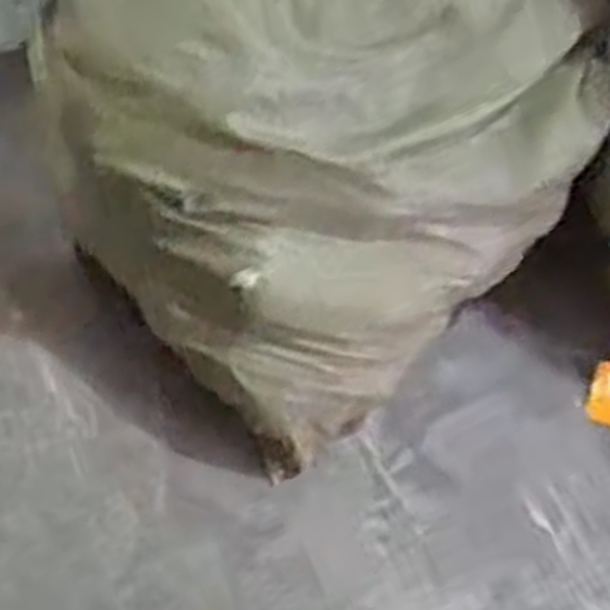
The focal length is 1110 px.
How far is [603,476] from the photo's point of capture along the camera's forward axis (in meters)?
1.289

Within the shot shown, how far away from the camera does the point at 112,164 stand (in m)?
1.079

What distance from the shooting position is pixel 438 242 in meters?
1.170

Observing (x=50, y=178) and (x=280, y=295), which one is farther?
(x=50, y=178)

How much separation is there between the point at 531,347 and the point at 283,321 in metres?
0.321

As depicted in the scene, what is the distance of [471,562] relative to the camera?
48.48 inches

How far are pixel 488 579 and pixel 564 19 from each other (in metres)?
0.589

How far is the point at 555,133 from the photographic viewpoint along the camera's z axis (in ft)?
3.807

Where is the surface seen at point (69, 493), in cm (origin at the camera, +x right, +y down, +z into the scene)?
(-25.3, 20.2, 119.9)

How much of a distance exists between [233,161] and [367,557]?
44.8 cm

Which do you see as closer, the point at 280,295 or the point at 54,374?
the point at 280,295

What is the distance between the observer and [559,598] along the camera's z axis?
1.231 meters

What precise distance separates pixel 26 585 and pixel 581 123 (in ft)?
2.458

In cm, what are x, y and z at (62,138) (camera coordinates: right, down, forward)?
(-25.7, -17.6, 115.7)

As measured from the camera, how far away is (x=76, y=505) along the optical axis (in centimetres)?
119.6

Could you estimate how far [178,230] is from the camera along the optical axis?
3.584ft

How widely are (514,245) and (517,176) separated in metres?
0.075

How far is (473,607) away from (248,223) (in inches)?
18.58

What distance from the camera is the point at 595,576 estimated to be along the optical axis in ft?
4.099

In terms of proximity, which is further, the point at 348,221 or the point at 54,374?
the point at 54,374

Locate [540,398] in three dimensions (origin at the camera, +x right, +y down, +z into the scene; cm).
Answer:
(26.2, 10.3, 128.6)
